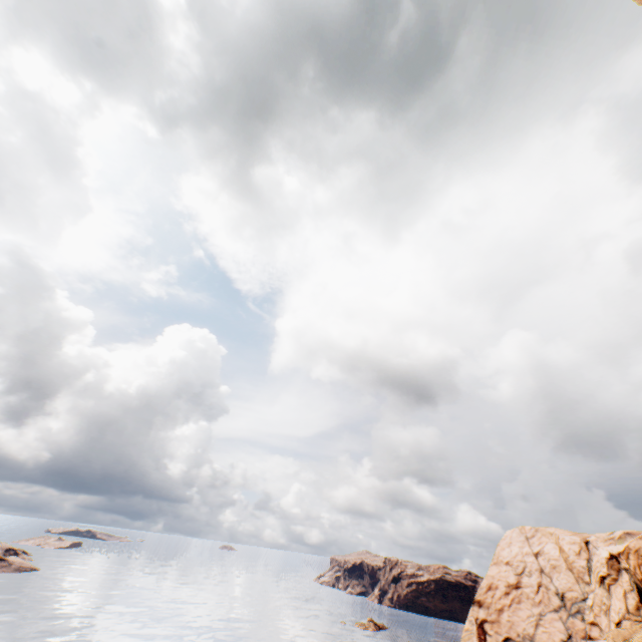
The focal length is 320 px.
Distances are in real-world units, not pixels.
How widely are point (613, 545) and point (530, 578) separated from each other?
820 inches

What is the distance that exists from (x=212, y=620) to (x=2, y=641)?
133 ft

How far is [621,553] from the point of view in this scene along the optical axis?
170ft

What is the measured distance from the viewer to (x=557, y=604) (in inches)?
2653

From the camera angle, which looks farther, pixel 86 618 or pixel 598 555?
pixel 86 618

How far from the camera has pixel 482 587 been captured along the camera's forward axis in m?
78.9

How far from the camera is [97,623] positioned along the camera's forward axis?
207 feet

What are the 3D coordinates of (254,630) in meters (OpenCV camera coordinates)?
(-15.00, 69.59, 72.19)

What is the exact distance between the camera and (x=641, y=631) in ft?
121

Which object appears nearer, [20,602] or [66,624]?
[66,624]

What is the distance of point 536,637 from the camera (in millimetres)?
65625

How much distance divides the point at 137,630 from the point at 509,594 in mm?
80360

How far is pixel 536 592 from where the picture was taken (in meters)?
71.6

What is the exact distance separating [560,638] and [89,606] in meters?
99.9

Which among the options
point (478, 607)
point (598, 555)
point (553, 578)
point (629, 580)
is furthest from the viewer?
point (478, 607)

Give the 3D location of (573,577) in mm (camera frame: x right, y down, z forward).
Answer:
(52903, 53745, 67312)

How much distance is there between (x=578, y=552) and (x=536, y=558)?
11.0m

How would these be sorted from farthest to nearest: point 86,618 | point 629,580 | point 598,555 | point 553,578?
1. point 553,578
2. point 86,618
3. point 598,555
4. point 629,580

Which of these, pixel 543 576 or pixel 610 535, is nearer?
pixel 610 535

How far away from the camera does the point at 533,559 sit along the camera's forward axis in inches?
3009

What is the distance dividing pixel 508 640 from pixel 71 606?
314ft

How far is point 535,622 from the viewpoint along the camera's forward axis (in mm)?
67500

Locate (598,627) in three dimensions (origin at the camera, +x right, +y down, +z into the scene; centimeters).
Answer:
(4536, 5012, 5250)
